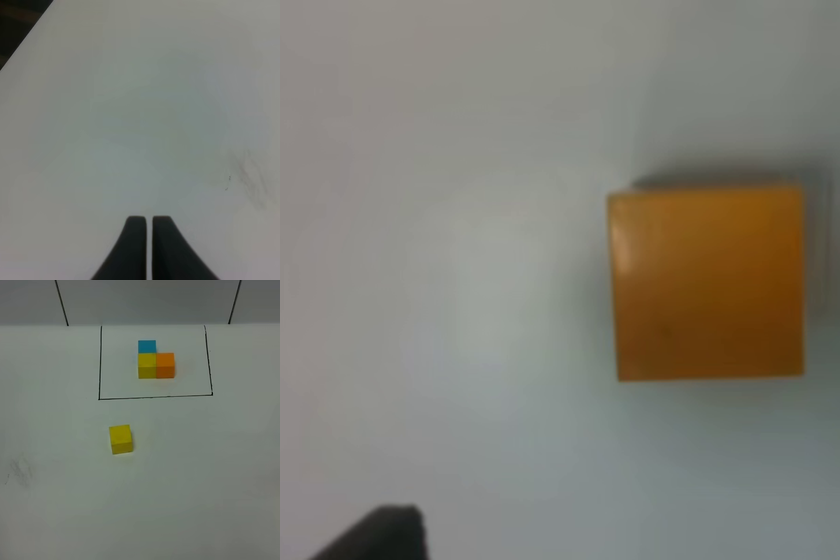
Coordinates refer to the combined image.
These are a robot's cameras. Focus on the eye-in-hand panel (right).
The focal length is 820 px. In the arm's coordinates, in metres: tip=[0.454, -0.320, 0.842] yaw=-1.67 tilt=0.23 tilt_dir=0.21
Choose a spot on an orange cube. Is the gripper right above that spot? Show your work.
Orange cube: at (708, 281)
Going straight down, the gripper lands at: (715, 387)
Gap right in the picture ~ -0.001 m
Gap up in the picture ~ 0.032 m
Picture right, in the arm's axes = (cos(yaw), sin(yaw)) = (cos(-1.67), sin(-1.67)) = (-0.099, -0.995)
Picture up, in the arm's axes = (-sin(yaw), cos(yaw)) = (0.995, -0.099)
Move = gap right * picture right + gap up * picture up = -0.001 * (-0.099, -0.995) + 0.032 * (0.995, -0.099) = (0.032, -0.002) m
Goal = tip + move = (0.454, -0.320) + (0.032, -0.002) = (0.486, -0.322) m
Distance to move = sqrt(0.032**2 + (-0.002)**2) = 0.032 m
Lined up (within 0.02 m)? 0.032 >= 0.02, so no
